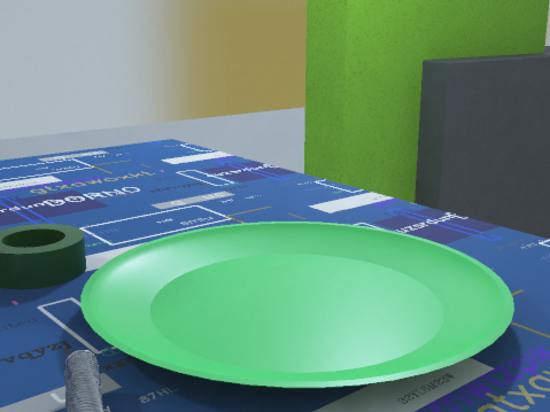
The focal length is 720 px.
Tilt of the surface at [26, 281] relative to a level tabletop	90°
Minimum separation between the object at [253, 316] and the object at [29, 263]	0.9 inches
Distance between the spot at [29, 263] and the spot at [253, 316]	4.8 inches
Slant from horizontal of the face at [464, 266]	27°
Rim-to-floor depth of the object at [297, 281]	0.4 inches
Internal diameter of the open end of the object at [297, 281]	7.5 inches
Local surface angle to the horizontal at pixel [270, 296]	0°
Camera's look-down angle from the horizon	16°
